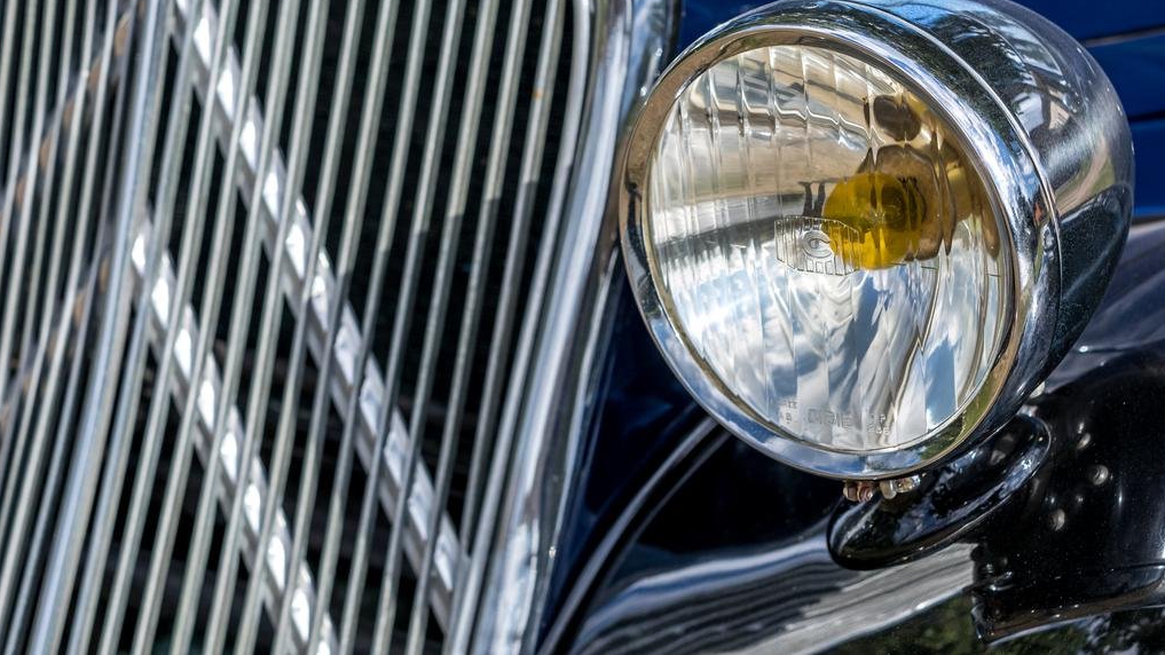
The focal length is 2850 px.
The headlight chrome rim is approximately 0.7 ft in width.
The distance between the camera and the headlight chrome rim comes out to 4.1 ft.
